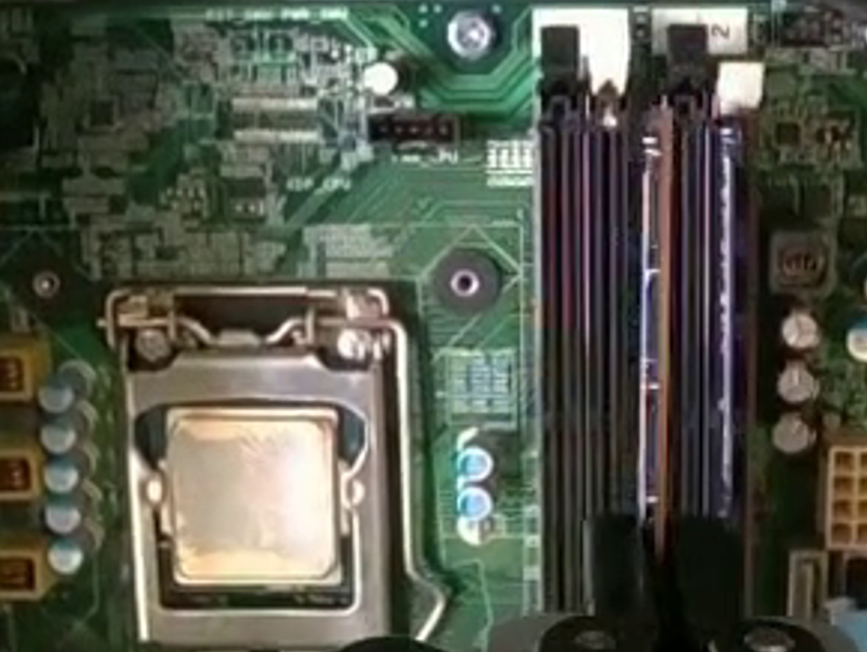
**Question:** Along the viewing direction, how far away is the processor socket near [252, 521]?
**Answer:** Depth: 0.210m.

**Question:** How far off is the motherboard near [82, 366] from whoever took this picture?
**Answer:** The camera is 0.210m from the motherboard near [82, 366].

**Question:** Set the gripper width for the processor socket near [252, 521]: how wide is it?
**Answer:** roughly 0.031m

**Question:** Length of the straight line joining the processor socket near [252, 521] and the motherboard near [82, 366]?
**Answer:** Best guess: 0.041m.

